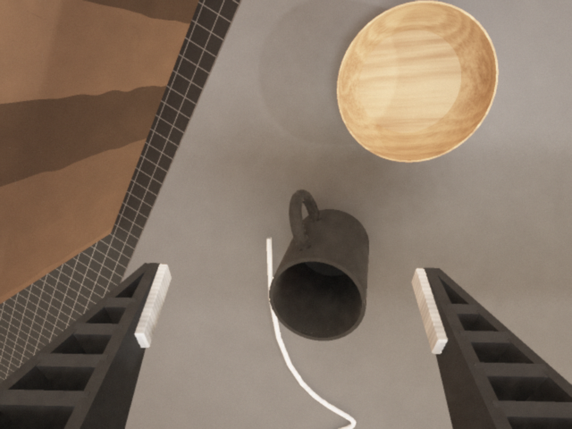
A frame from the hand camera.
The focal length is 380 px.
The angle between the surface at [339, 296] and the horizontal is 90°.
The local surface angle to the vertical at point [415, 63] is 90°.
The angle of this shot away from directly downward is 25°.
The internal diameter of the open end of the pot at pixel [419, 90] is 101 mm.
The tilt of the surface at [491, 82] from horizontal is 86°.
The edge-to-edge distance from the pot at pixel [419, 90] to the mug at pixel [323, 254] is 58 mm.
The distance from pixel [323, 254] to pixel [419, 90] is 151 mm.
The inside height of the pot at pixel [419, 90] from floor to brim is 46 mm.
